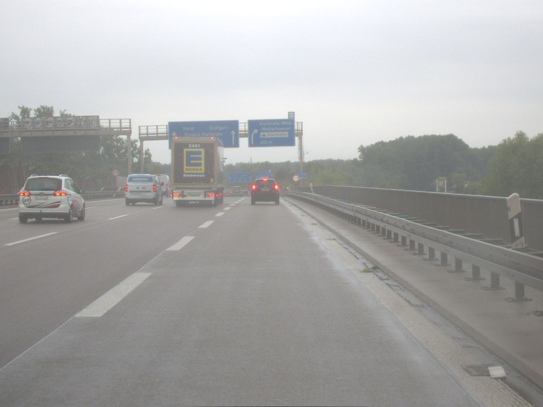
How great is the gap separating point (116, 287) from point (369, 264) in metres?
5.51

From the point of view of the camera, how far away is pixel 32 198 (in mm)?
38238

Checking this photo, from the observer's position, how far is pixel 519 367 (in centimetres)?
903

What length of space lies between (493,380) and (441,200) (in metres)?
17.1

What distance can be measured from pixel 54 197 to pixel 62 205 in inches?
15.0

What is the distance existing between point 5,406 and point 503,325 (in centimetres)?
525

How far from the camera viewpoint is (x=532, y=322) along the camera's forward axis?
37.8 ft

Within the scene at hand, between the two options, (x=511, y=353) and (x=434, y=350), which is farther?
(x=434, y=350)

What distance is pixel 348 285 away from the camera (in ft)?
55.6

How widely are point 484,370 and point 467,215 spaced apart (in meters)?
13.2

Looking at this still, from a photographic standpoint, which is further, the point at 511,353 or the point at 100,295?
the point at 100,295

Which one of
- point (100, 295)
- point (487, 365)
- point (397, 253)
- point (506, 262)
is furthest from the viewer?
point (397, 253)

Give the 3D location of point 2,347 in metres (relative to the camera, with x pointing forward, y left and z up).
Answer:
(10.76, 2.48, -1.32)

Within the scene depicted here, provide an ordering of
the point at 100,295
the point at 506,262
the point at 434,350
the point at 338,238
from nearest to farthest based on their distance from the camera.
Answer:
the point at 434,350 < the point at 506,262 < the point at 100,295 < the point at 338,238

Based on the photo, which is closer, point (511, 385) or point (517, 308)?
point (511, 385)

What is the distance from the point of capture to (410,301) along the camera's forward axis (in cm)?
1450

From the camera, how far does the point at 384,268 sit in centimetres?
1954

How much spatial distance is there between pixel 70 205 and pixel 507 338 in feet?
96.8

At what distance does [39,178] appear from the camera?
3821 centimetres

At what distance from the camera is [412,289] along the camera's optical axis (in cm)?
1551

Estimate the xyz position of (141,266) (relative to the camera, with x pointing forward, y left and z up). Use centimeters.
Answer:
(2017, 226, -109)

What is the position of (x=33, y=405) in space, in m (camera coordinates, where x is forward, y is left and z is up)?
(8.05, 1.64, -1.39)

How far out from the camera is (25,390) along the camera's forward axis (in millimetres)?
8516
